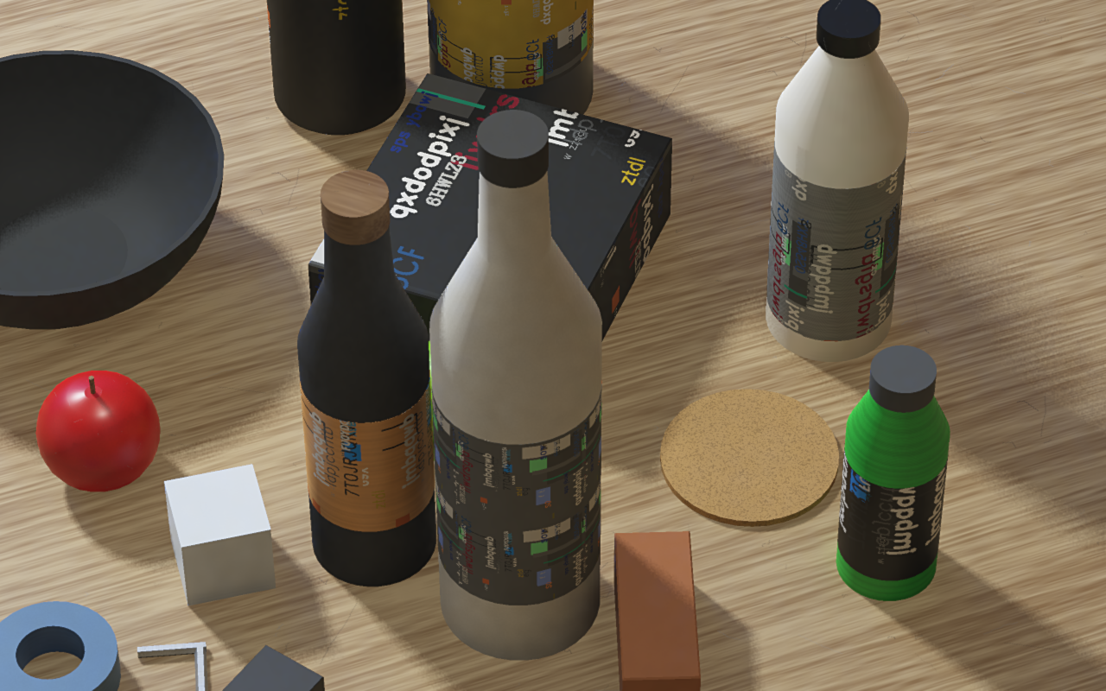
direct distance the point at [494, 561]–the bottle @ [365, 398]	0.10 m.
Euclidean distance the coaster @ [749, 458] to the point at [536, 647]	0.16 m.
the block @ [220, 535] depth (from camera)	1.79 m.
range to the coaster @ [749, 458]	1.87 m.
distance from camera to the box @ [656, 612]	1.76 m.
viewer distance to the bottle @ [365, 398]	1.73 m.
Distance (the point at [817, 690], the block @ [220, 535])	0.29 m.
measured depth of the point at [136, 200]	1.99 m.
